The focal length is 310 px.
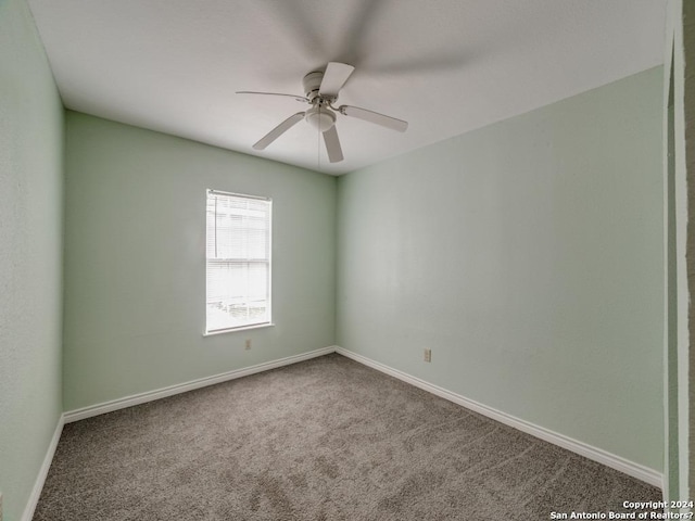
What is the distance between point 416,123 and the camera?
2.52 m

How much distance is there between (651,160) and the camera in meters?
1.78

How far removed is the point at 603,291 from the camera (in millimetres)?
1934

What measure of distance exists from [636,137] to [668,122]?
1.53 feet

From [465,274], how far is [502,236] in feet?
1.47

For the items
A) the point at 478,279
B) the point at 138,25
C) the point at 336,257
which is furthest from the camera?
the point at 336,257

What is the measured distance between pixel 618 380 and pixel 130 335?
364 cm

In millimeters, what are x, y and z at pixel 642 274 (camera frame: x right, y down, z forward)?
(1736, 80, 1799)

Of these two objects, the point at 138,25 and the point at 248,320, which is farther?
the point at 248,320

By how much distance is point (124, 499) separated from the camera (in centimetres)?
163

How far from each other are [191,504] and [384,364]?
2.24 m

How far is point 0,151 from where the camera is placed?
1142 millimetres

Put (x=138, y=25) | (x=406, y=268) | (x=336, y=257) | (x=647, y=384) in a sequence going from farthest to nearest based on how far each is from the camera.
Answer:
1. (x=336, y=257)
2. (x=406, y=268)
3. (x=647, y=384)
4. (x=138, y=25)

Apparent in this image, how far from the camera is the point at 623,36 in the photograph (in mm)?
1531

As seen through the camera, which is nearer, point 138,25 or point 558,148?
point 138,25

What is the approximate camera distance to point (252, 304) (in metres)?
3.48

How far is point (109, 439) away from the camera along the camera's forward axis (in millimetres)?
2154

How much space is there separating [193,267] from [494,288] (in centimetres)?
276

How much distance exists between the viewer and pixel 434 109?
7.48 ft

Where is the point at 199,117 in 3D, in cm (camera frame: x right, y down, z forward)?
(-120, -115, 247)

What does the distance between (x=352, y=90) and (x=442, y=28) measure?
713 mm

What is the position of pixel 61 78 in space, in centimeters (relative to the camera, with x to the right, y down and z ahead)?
(-182, -116, 194)
